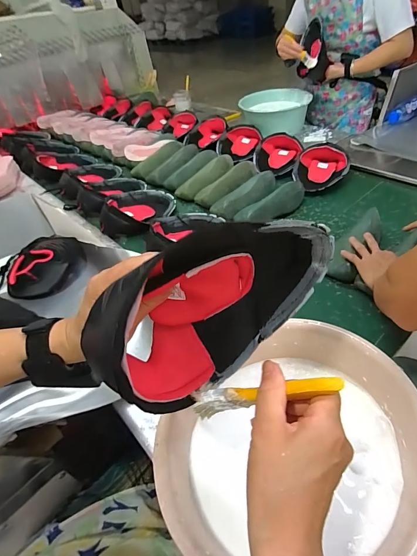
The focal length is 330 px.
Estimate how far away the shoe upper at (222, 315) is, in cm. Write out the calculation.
Endpoints: (106, 386), (321, 224)
Physical size ≈ 25.7 cm
Apparent size = √((321 − 106)² + (386 − 224)²) = 269 px
Depth = focal length × physical size / apparent size = 330 × 25.7 / 269 = 31.5 cm
